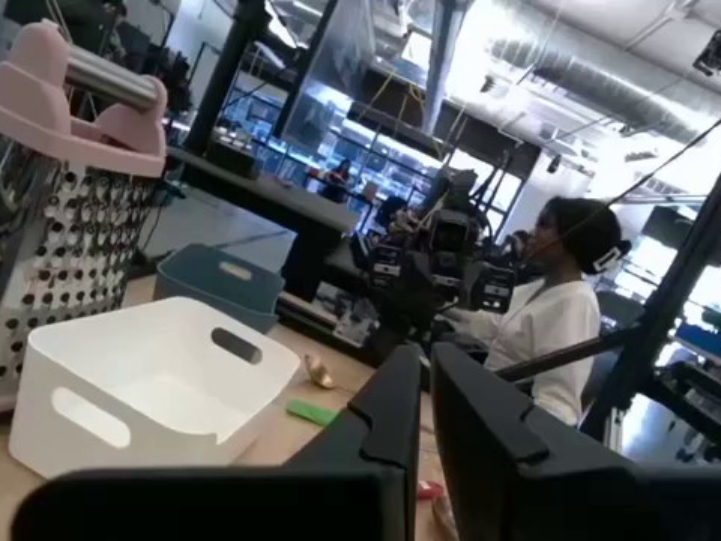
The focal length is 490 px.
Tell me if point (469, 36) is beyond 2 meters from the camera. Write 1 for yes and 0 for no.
1

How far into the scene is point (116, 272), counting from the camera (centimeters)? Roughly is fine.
About 39 centimeters.

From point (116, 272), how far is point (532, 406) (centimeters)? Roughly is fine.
About 39 centimeters.

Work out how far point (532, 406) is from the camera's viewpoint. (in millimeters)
About 74 millimeters.

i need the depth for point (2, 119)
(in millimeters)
About 298 millimeters.

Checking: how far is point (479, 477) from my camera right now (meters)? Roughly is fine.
About 0.07 meters.

